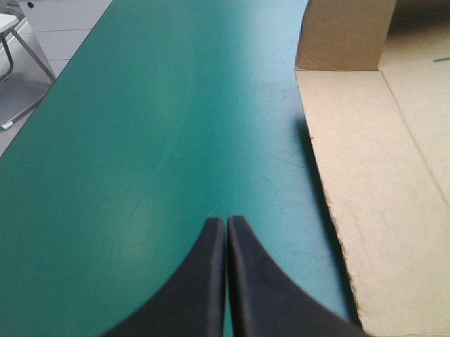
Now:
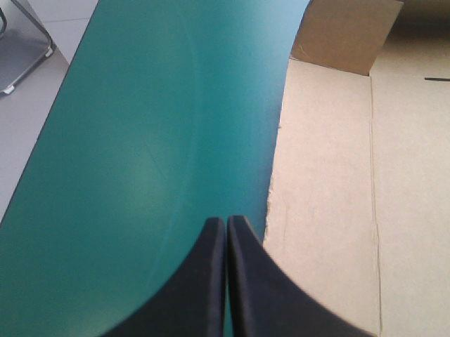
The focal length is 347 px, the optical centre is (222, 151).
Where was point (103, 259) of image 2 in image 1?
[89, 196]
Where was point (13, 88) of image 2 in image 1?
[11, 123]
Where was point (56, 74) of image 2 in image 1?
hidden
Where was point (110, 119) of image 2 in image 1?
[107, 91]
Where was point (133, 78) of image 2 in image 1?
[132, 63]
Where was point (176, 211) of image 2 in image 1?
[163, 159]
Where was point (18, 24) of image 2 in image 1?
[25, 68]
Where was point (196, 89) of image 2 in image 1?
[189, 71]
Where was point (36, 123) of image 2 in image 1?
hidden
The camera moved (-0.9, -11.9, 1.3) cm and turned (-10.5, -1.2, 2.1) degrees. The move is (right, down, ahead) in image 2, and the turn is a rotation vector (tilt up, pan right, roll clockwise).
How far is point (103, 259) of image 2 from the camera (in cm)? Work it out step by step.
Match in image 1: (89, 196)
Lens distortion: small
With the camera's turn undone = (89, 196) rotated by (10.5, 1.2, -2.1) degrees = (99, 137)
Shift in y = 137 - 259 = -122 px
Pixels from centre = 137 - 151 = -14 px
Depth = (focal length * move down - pixels from centre * move ahead) / shift = (347 * (-11.9) - (-14) * 1.3) / (-122) = (-4129.3 - (-18.2)) / (-122) = -4111.1 / (-122) = 33.7 cm
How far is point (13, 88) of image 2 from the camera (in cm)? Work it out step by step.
Match in image 1: (11, 123)
Lens distortion: small
With the camera's turn undone = (11, 123) rotated by (10.5, 1.2, -2.1) degrees = (13, 66)
Shift in y = 66 - 88 = -22 px
Pixels from centre = 66 - 151 = -85 px
Depth = (focal length * move down - pixels from centre * move ahead) / shift = (347 * (-11.9) - (-85) * 1.3) / (-22) = (-4129.3 - (-110.5)) / (-22) = -4018.8 / (-22) = 182.7 cm
